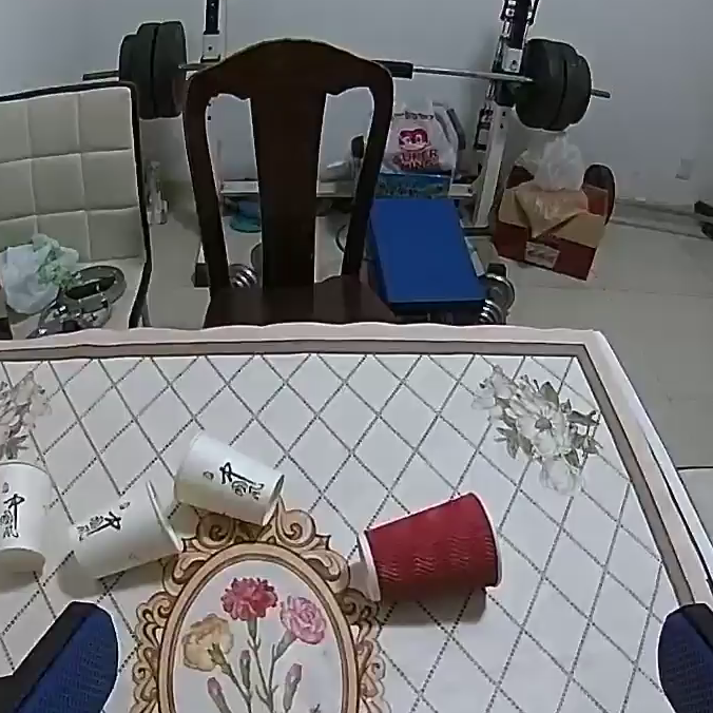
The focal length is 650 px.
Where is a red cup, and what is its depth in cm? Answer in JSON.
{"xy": [431, 547], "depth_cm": 53.5}
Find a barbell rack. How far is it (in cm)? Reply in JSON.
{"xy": [513, 30], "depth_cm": 185.7}
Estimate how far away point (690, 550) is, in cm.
63.6
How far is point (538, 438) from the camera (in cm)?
73.0
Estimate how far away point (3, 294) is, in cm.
112.9
